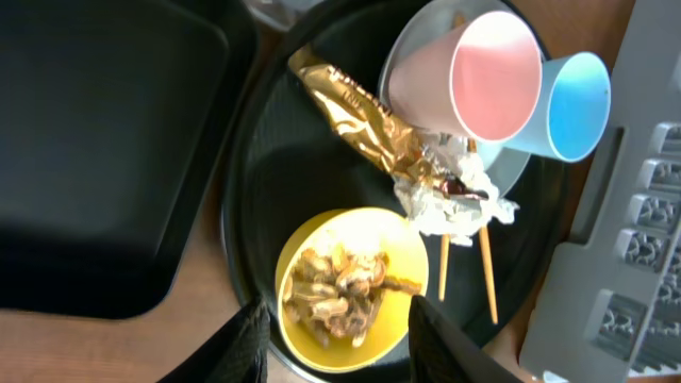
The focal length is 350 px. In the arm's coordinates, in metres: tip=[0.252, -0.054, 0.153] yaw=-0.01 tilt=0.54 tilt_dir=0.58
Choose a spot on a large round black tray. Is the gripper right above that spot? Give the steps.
Large round black tray: at (299, 176)
Going straight down, the gripper lands at: (238, 207)
Gap right in the image ≈ 0.047 m
Gap up in the image ≈ 0.017 m
Image right, in the arm's axes = (cos(yaw), sin(yaw)) = (cos(-0.01), sin(-0.01)) = (1.000, -0.010)
Image up, in the arm's axes = (-sin(yaw), cos(yaw)) = (0.010, 1.000)
Move = gap right × image right + gap up × image up = 0.047 × (1.000, -0.010) + 0.017 × (0.010, 1.000) = (0.047, 0.017) m
New position = tip + move = (0.252, -0.054) + (0.047, 0.017) = (0.299, -0.037) m
Distance to move = √(0.047² + 0.017²) = 0.050 m
Lined up (within 0.02 m)? 0.050 ≥ 0.02, so no
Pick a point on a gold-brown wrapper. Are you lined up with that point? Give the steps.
Gold-brown wrapper: at (377, 133)
Going straight down, the gripper lands at: (238, 207)
Gap right in the image ≈ 0.092 m
Gap up in the image ≈ 0.050 m
Image right, in the arm's axes = (cos(yaw), sin(yaw)) = (cos(-0.01), sin(-0.01)) = (1.000, -0.010)
Image up, in the arm's axes = (-sin(yaw), cos(yaw)) = (0.010, 1.000)
Move = gap right × image right + gap up × image up = 0.092 × (1.000, -0.010) + 0.050 × (0.010, 1.000) = (0.092, 0.049) m
New position = tip + move = (0.252, -0.054) + (0.092, 0.049) = (0.344, -0.005) m
Distance to move = √(0.092² + 0.049²) = 0.104 m
Lined up (within 0.02 m)? 0.104 ≥ 0.02, so no
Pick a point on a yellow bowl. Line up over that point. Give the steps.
Yellow bowl: at (303, 346)
Going straight down, the gripper lands at: (238, 207)
Gap right in the image ≈ 0.038 m
Gap up in the image ≈ -0.100 m
Image right, in the arm's axes = (cos(yaw), sin(yaw)) = (cos(-0.01), sin(-0.01)) = (1.000, -0.010)
Image up, in the arm's axes = (-sin(yaw), cos(yaw)) = (0.010, 1.000)
Move = gap right × image right + gap up × image up = 0.038 × (1.000, -0.010) + (-0.100) × (0.010, 1.000) = (0.037, -0.100) m
New position = tip + move = (0.252, -0.054) + (0.037, -0.100) = (0.289, -0.154) m
Distance to move = √(0.037² + (-0.100)²) = 0.107 m
Lined up already (within 0.02 m)? 0.107 ≥ 0.02, so no
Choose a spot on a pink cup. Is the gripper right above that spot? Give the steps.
Pink cup: at (464, 84)
Going straight down, the gripper lands at: (238, 207)
Gap right in the image ≈ 0.150 m
Gap up in the image ≈ 0.086 m
Image right, in the arm's axes = (cos(yaw), sin(yaw)) = (cos(-0.01), sin(-0.01)) = (1.000, -0.010)
Image up, in the arm's axes = (-sin(yaw), cos(yaw)) = (0.010, 1.000)
Move = gap right × image right + gap up × image up = 0.150 × (1.000, -0.010) + 0.086 × (0.010, 1.000) = (0.151, 0.084) m
New position = tip + move = (0.252, -0.054) + (0.151, 0.084) = (0.403, 0.030) m
Distance to move = √(0.151² + 0.084²) = 0.173 m
Lined up (within 0.02 m)? 0.173 ≥ 0.02, so no
